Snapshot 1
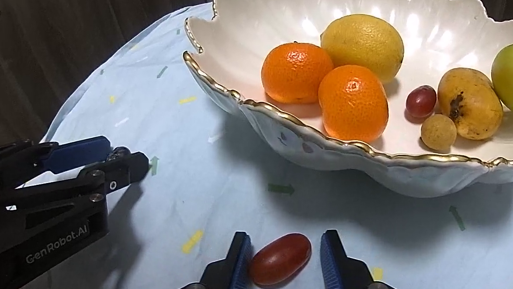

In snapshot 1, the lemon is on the right.
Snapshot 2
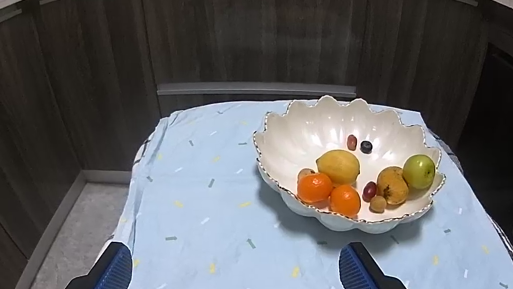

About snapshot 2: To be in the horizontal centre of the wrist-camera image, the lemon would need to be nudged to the left.
